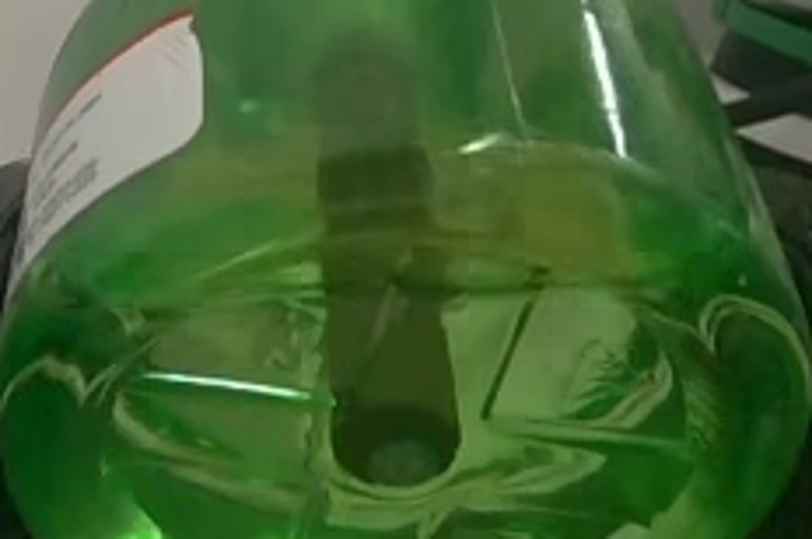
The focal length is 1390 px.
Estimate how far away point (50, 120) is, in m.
0.082
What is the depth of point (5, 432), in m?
0.071
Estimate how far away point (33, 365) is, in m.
0.069
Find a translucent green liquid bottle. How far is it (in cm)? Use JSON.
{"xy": [404, 348], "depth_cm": 6.8}
